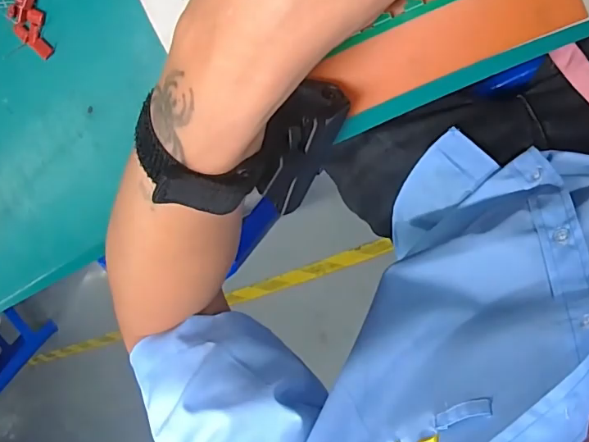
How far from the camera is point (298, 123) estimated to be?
235 mm

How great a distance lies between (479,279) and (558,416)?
0.550ft

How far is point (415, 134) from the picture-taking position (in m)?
0.462

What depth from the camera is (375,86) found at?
250 mm

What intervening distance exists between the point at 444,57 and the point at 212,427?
23.5cm

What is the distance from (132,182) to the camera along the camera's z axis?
0.793 feet

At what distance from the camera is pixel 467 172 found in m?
0.442

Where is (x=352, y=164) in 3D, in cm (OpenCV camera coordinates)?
(5.8, -5.6, 49.5)

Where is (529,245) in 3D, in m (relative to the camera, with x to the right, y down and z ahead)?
(0.169, 0.021, 0.338)

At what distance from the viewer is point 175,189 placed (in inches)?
8.27

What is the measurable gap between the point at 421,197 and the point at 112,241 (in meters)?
0.303

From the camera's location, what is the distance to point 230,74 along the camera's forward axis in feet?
0.570

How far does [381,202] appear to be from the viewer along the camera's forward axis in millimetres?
507

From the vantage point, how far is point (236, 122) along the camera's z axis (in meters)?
0.189

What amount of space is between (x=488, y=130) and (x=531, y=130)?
41 millimetres

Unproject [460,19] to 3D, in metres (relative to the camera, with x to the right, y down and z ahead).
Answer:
(0.077, -0.097, 0.219)
